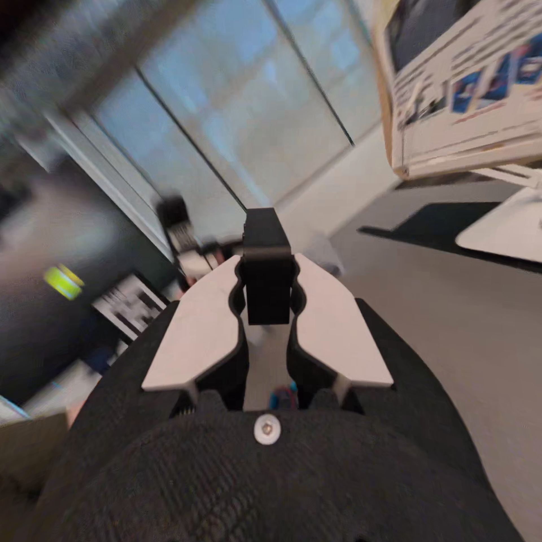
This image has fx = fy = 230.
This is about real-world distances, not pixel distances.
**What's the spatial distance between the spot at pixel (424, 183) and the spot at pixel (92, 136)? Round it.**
368 cm.

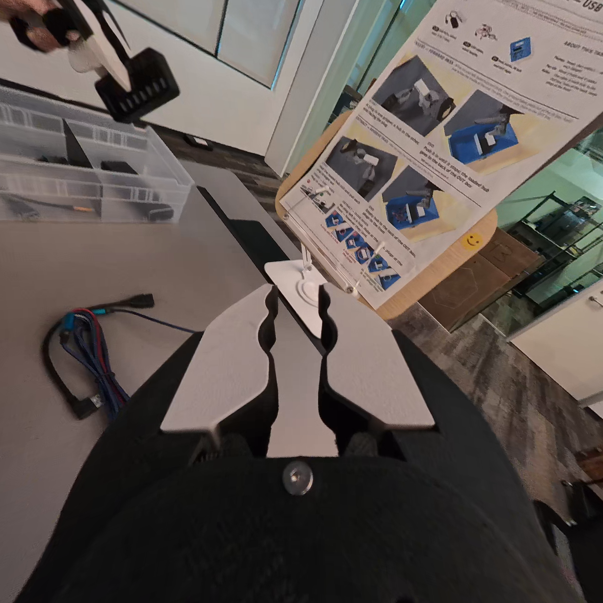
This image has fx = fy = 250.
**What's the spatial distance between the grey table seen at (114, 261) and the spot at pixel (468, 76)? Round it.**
59 cm.

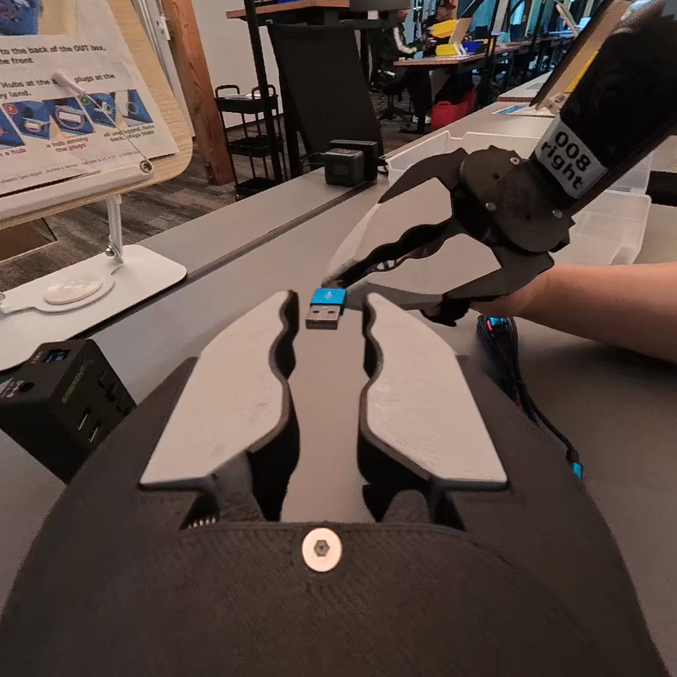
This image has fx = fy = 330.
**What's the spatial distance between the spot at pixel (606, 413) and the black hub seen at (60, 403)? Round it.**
35 cm.

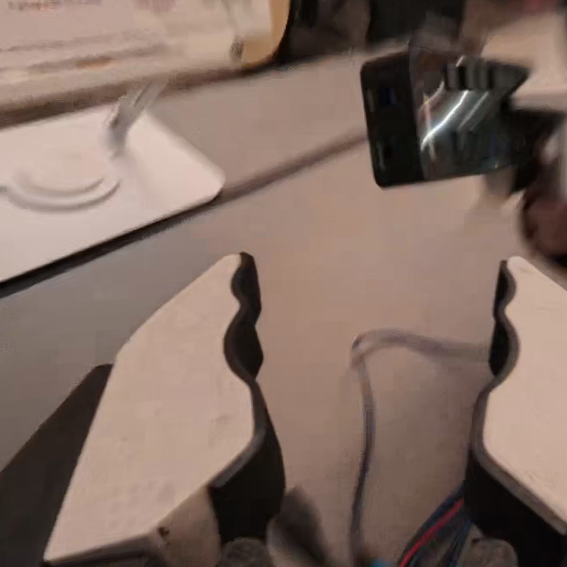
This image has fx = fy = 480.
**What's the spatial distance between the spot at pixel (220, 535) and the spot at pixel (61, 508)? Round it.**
2 cm.

